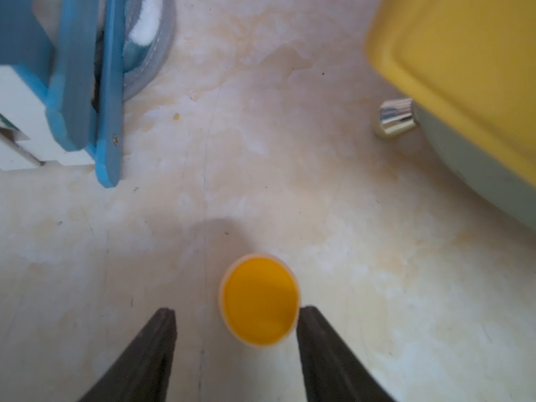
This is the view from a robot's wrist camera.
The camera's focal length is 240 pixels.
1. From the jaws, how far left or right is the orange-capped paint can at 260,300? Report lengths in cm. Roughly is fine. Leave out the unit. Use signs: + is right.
1
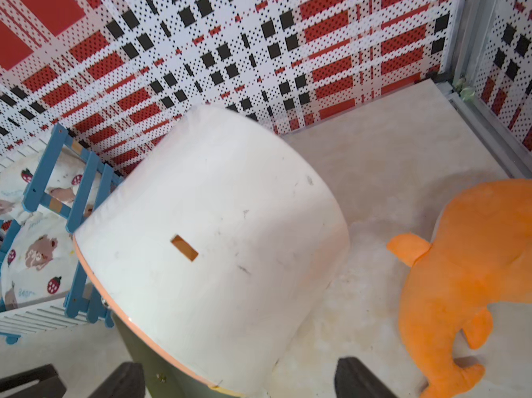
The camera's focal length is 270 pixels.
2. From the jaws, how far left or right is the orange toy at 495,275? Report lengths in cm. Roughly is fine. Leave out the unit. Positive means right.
24
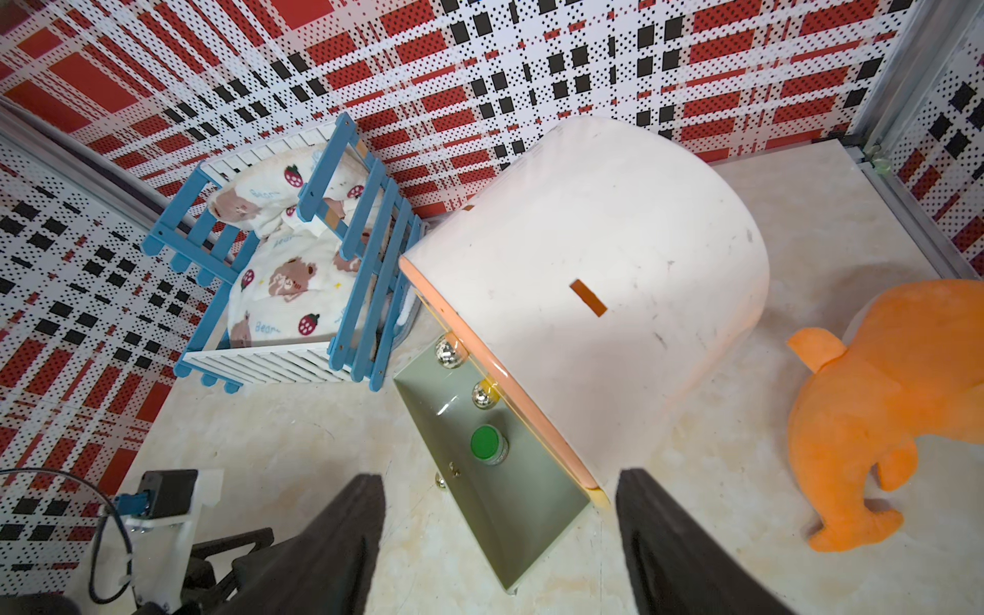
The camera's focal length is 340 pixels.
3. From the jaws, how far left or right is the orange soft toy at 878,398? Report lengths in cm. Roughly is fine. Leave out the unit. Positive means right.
29
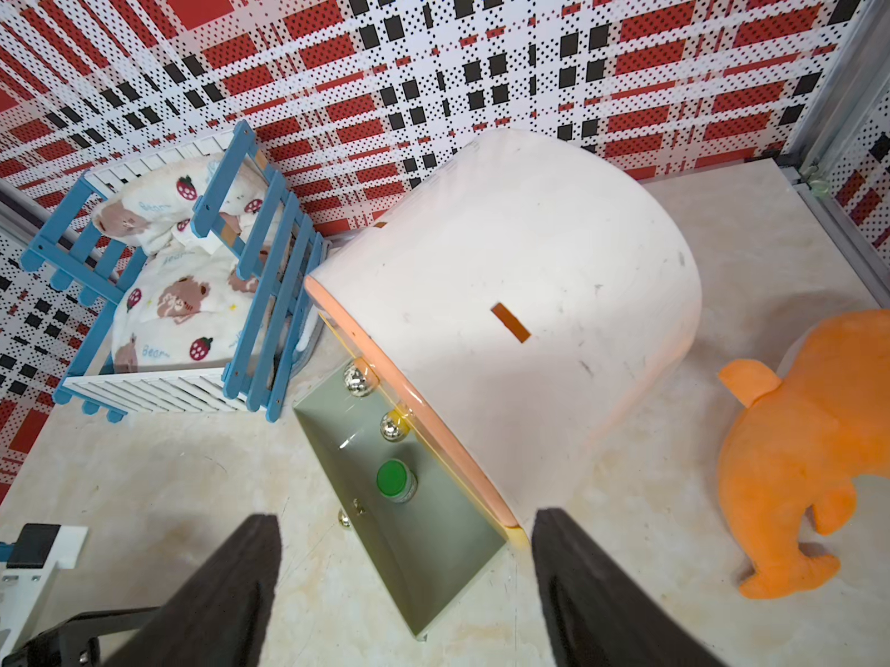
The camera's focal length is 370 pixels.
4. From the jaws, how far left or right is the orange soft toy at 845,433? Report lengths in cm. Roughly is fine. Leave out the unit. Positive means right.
31
